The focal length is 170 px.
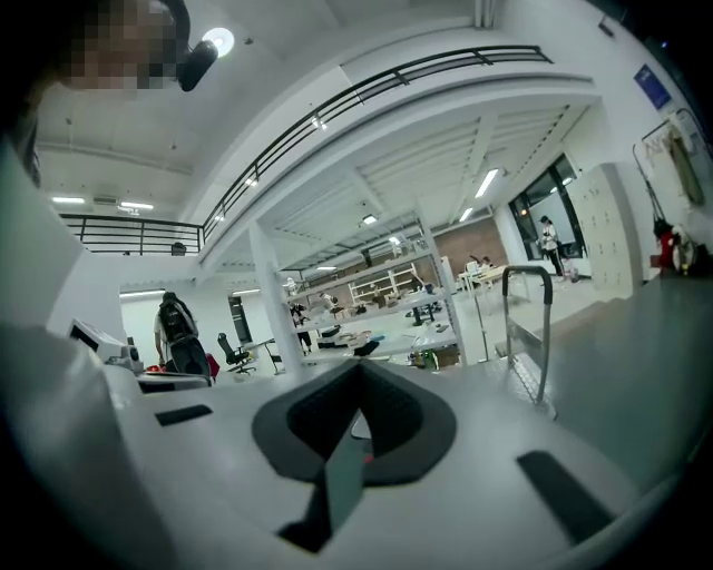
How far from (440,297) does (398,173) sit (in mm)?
2173

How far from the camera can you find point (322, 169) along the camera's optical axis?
1630mm

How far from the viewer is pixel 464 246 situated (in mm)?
4869

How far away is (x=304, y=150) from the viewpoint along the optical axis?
5.267 feet

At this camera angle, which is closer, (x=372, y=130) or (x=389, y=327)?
(x=372, y=130)

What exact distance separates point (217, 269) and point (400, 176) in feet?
15.398

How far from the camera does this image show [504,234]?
13.438 ft

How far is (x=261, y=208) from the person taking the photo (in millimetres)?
2051

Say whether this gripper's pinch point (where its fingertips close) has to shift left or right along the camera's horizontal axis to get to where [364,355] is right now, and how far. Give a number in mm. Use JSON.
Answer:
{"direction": "right", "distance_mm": 75}

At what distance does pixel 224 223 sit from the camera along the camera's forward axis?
2.374 metres

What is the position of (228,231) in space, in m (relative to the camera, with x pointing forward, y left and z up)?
(2.450, 2.264, 0.845)

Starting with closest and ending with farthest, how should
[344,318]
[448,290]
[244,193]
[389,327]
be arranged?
1. [448,290]
2. [344,318]
3. [244,193]
4. [389,327]

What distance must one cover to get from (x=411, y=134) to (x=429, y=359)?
8.085 feet

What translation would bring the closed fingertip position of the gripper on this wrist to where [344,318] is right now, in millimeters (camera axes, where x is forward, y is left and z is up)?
(1696, 142, -384)

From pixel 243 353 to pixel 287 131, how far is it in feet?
16.380

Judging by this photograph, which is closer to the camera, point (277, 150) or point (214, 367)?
point (214, 367)

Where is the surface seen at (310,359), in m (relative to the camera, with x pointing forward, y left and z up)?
(2.014, 0.625, -1.040)

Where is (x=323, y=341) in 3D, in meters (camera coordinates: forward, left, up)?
(2.284, 0.496, -0.888)

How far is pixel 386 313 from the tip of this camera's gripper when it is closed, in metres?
1.534

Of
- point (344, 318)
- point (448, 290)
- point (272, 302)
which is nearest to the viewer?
point (448, 290)

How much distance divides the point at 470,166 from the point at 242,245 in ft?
14.443

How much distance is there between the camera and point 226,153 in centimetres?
276.6

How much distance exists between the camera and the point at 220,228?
2456 mm

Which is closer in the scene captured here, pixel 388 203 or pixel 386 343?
pixel 386 343

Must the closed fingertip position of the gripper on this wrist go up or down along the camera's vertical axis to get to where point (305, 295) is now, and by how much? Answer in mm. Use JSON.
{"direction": "down", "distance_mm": 141}

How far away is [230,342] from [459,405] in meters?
5.896

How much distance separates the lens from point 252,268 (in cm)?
440.6
